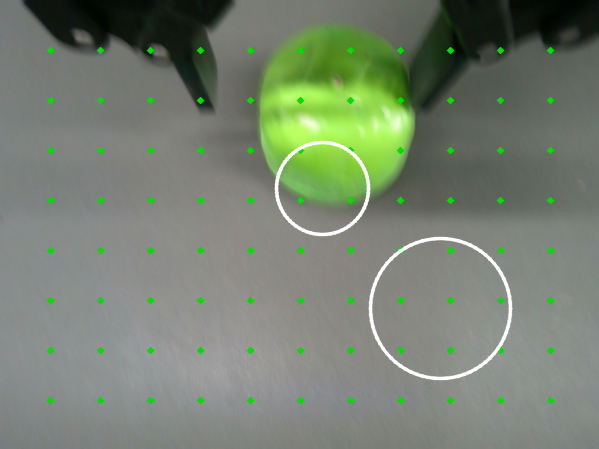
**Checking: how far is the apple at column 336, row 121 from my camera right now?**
~13.9 centimetres

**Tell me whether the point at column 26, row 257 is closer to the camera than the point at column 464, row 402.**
No

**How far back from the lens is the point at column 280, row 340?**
~19.7 centimetres

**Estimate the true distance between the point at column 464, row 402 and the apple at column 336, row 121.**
~15.7 centimetres

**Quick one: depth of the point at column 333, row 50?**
~14.1 centimetres

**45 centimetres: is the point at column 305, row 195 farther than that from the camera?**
No

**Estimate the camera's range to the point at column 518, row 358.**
~18.6 centimetres

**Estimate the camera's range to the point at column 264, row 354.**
~19.7 centimetres

